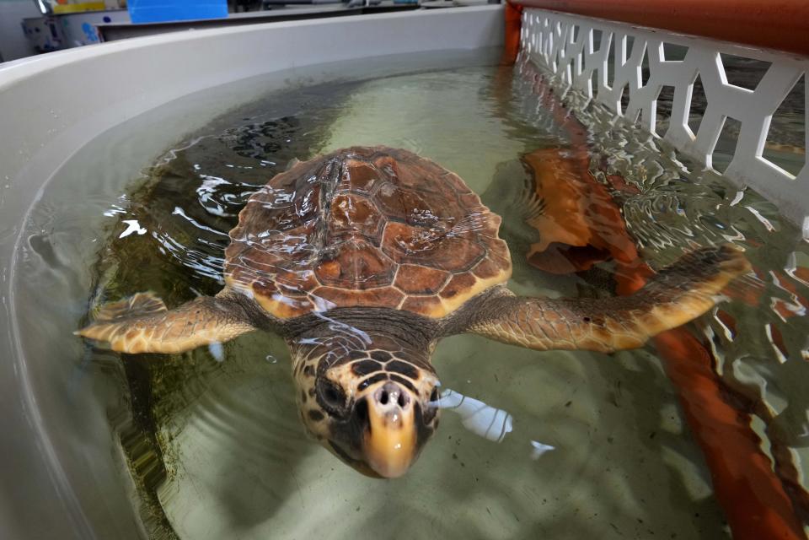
Q1. I'm trying to figure out if pixel (522, 382) or pixel (383, 416) is closer to the camera. Which? Return JSON.
A1. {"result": "pixel (383, 416)"}

Q2. Depth to pixel (385, 452), please. Give it in metres. Return JSON.
A2. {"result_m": 0.384}

Q3. distance camera the sea turtle @ (391, 299)
Give it in metres. Return JSON.
A3. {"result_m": 0.542}

Q4. Report the depth value at pixel (637, 365). Give it in metres. Return JSON.
A4. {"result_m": 0.530}

